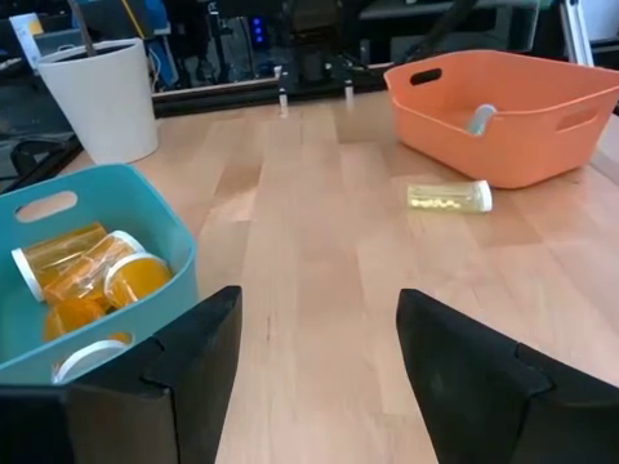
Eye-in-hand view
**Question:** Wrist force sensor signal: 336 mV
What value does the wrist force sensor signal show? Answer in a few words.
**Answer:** 336 mV

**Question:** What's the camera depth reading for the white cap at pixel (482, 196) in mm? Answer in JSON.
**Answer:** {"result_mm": 373}

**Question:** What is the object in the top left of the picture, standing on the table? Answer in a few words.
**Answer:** A white bucket-like container

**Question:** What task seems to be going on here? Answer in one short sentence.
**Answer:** The robot seems to be sorting bottles into bins.

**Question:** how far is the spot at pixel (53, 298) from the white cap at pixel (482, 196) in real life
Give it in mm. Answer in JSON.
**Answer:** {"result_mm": 354}

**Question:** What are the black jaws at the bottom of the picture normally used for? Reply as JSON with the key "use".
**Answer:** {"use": "gripping and holding objects"}

